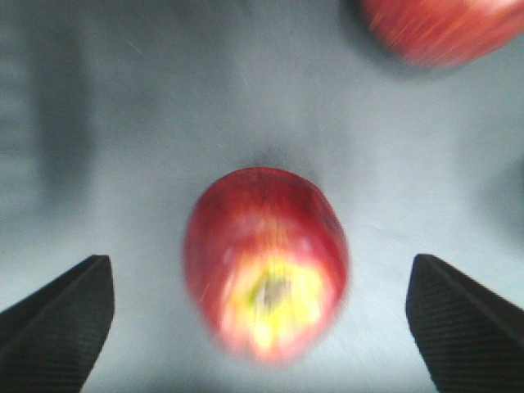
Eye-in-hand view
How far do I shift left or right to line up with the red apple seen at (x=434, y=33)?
0.07m right

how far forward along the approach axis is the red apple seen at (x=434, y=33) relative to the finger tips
~0.08m

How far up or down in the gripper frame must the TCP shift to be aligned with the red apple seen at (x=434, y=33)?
0.07m up

